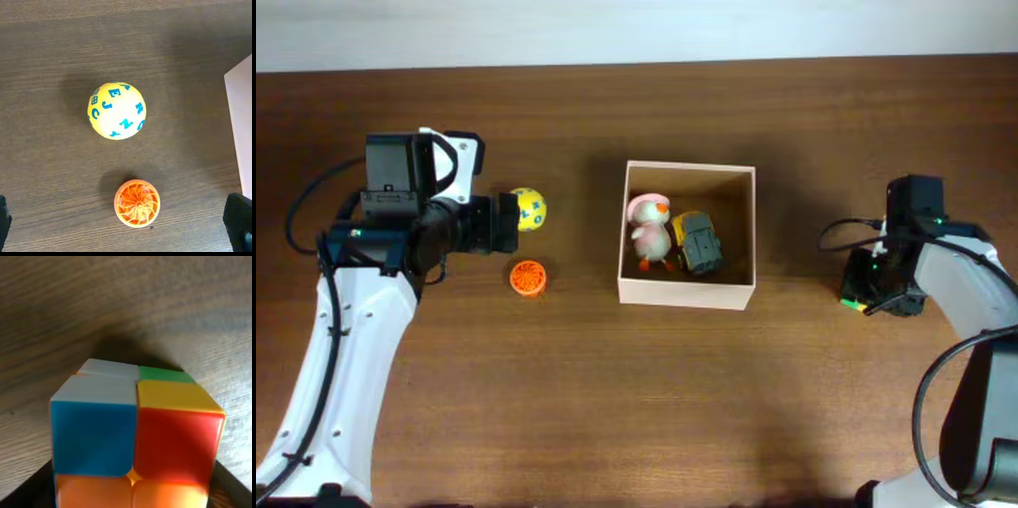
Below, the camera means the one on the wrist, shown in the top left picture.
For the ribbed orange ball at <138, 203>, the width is 5.1 cm.
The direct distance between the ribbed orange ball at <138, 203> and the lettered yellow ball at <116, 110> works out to 10.5 cm.
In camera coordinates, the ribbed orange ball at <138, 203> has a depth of 25.0 cm.
